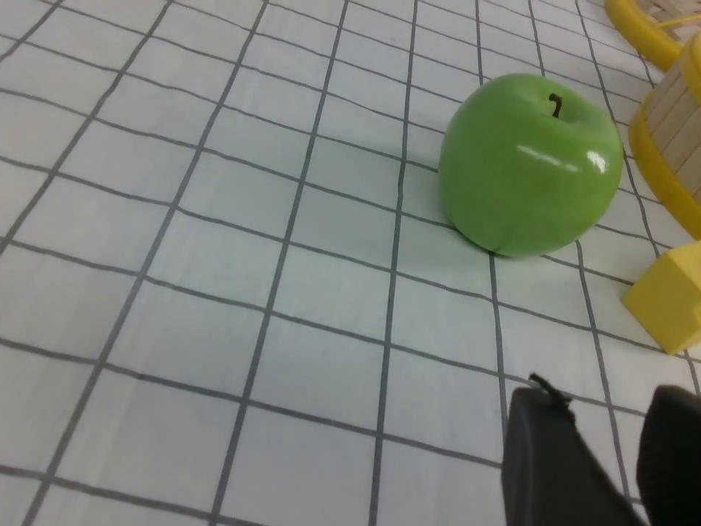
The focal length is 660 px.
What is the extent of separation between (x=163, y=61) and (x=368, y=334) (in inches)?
7.18

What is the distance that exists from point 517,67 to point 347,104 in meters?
0.157

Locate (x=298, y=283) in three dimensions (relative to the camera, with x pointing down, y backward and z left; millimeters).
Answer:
(8, -261, 21)

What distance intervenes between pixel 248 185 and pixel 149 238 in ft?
0.182

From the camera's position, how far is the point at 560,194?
0.271m

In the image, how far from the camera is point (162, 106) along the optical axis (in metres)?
0.309

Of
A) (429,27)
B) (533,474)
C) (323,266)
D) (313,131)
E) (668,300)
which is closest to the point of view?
(533,474)

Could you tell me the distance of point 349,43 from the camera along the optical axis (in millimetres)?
404

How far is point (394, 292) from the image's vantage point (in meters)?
0.274

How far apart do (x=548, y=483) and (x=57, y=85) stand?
11.17 inches

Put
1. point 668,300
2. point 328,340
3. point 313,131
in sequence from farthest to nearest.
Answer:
point 313,131
point 668,300
point 328,340

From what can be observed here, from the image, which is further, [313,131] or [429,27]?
[429,27]

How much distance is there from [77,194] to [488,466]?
0.608ft

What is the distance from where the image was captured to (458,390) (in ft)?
0.817

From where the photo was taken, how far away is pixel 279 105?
33.8 centimetres

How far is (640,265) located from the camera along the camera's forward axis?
34.1cm

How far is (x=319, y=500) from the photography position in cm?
20.4

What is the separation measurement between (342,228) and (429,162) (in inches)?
3.15

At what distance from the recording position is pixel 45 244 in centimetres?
23.8

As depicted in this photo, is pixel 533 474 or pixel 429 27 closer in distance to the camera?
pixel 533 474

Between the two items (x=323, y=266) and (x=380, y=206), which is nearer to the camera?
(x=323, y=266)

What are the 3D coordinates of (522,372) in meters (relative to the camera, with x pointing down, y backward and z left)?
(0.044, -0.265, -0.069)

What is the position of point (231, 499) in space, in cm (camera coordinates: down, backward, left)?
(7.1, -19.6, 3.6)
